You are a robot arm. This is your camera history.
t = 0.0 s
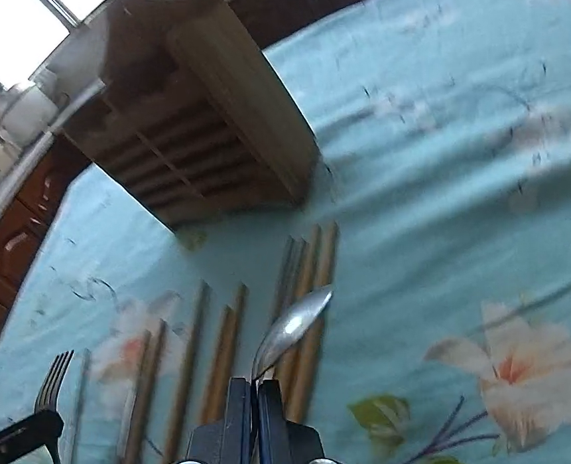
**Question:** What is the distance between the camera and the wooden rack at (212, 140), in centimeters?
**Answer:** 25.1

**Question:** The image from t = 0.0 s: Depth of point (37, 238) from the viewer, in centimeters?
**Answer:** 121.0

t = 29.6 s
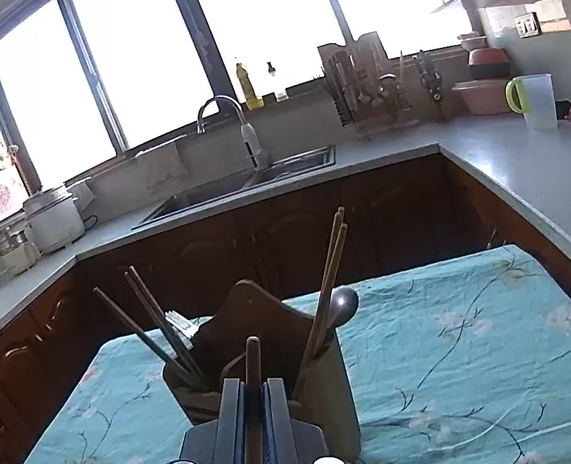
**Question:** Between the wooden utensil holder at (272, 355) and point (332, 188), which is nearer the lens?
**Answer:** wooden utensil holder at (272, 355)

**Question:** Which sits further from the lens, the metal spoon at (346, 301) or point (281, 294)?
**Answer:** point (281, 294)

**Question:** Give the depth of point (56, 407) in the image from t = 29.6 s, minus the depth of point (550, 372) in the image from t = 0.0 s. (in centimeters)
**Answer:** 104.3

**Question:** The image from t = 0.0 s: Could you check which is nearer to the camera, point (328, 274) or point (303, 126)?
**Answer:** point (328, 274)

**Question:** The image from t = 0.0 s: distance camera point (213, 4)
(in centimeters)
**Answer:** 22.6

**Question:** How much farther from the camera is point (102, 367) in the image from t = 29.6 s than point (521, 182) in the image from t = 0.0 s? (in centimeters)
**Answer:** 46.5

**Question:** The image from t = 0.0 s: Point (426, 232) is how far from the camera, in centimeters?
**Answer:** 20.2

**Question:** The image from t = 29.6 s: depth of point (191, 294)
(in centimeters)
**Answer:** 150.3

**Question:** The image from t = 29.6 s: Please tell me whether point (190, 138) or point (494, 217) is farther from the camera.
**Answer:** point (190, 138)

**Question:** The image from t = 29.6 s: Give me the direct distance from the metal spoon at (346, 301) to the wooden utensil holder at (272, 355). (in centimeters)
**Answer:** 8.3

